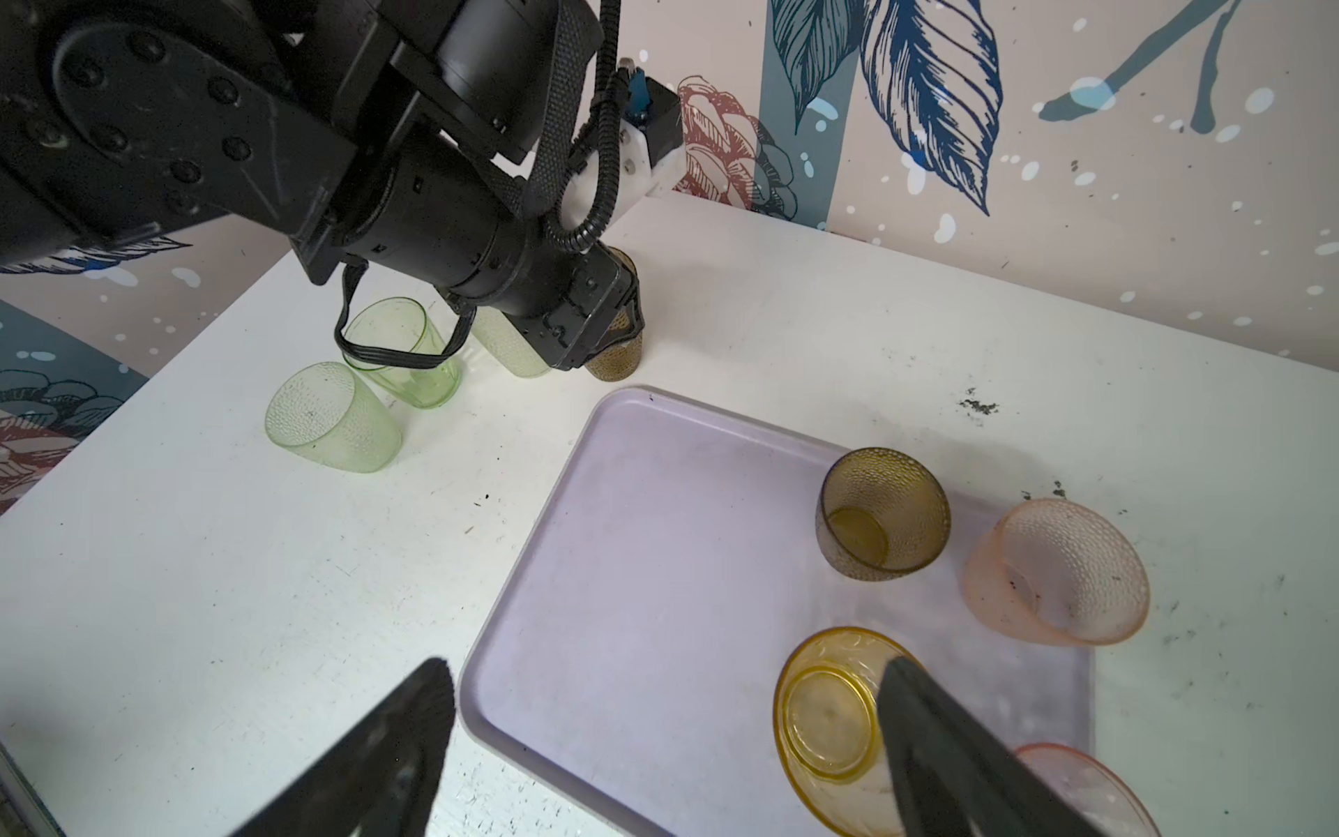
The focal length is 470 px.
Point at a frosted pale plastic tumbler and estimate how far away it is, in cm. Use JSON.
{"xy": [1053, 577], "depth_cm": 30.6}
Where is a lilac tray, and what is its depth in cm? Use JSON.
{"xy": [667, 591], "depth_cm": 34.9}
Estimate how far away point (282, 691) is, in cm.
34.8
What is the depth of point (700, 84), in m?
0.47
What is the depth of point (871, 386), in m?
0.41
